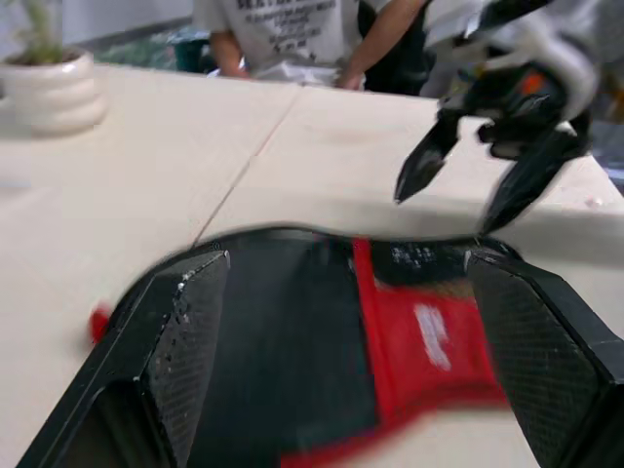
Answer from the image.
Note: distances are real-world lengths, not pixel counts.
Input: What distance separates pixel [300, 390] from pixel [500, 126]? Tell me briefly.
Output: The distance separating pixel [300, 390] and pixel [500, 126] is roughly 20.2cm.
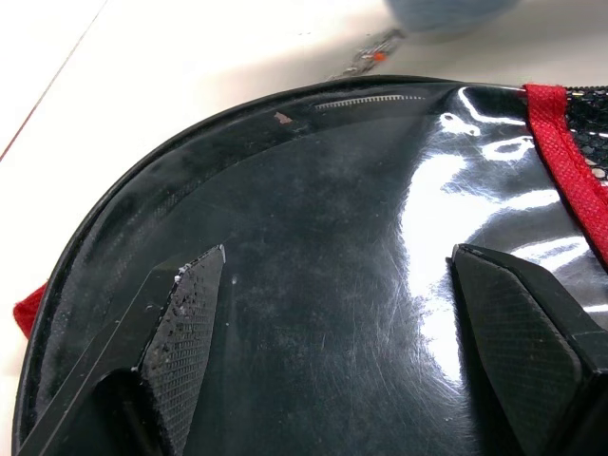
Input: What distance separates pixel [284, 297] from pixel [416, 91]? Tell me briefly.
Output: The distance separating pixel [284, 297] and pixel [416, 91] is roughly 8.7cm.
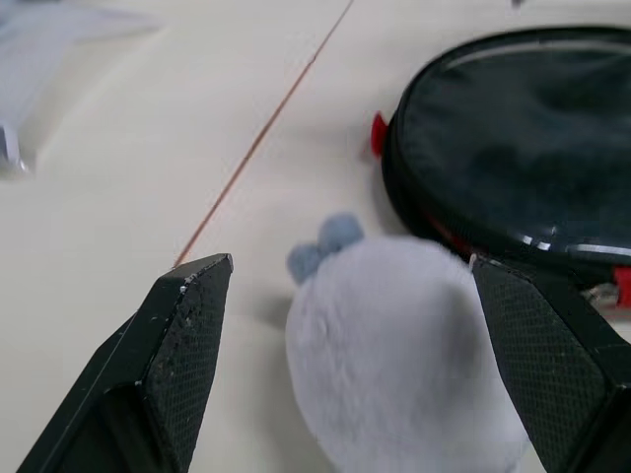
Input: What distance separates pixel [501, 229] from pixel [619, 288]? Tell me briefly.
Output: The distance separating pixel [501, 229] and pixel [619, 288] is roughly 4.7cm.
